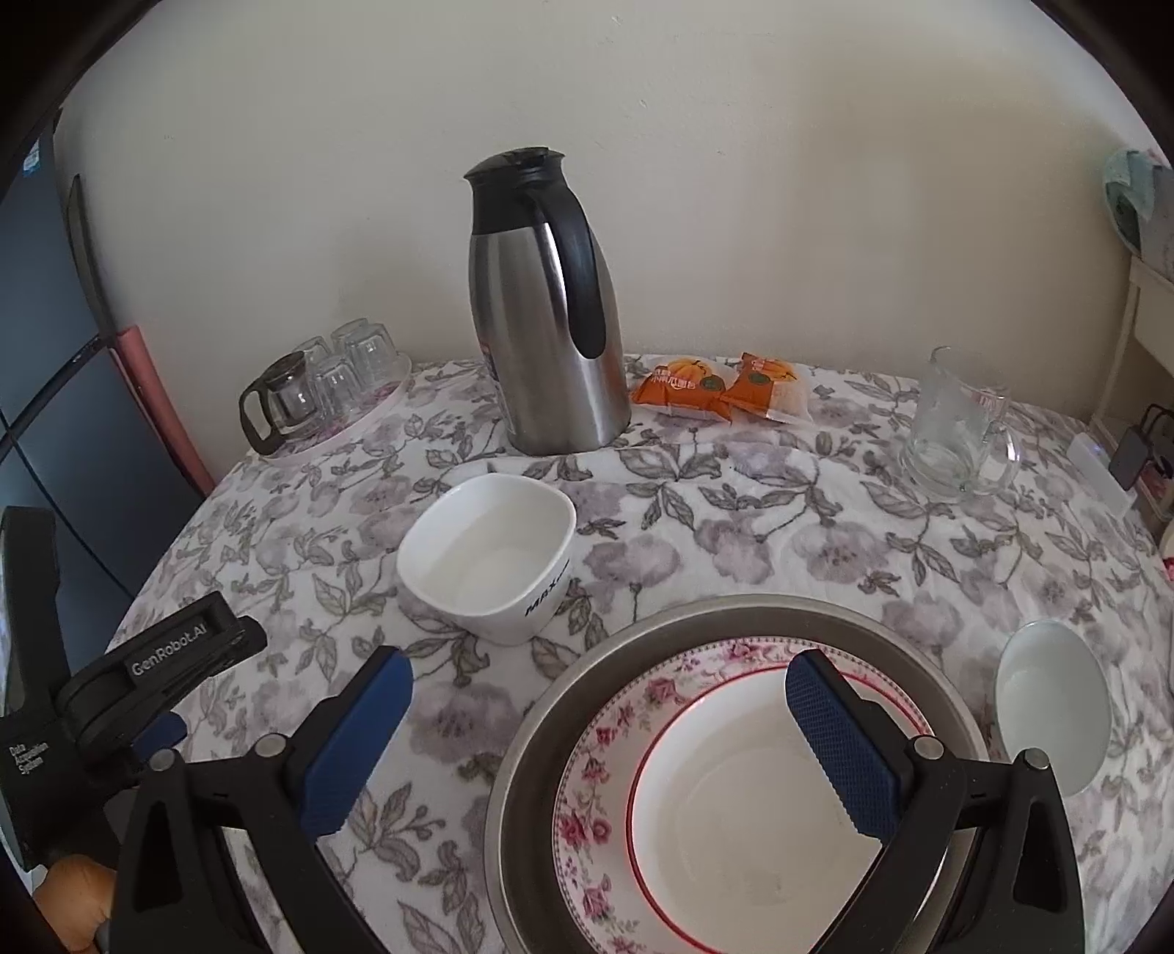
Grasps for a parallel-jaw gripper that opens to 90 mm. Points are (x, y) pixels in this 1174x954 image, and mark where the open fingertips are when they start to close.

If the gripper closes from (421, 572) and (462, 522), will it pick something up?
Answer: No

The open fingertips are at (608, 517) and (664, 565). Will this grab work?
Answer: No

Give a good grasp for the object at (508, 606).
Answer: [[531, 564], [580, 500]]

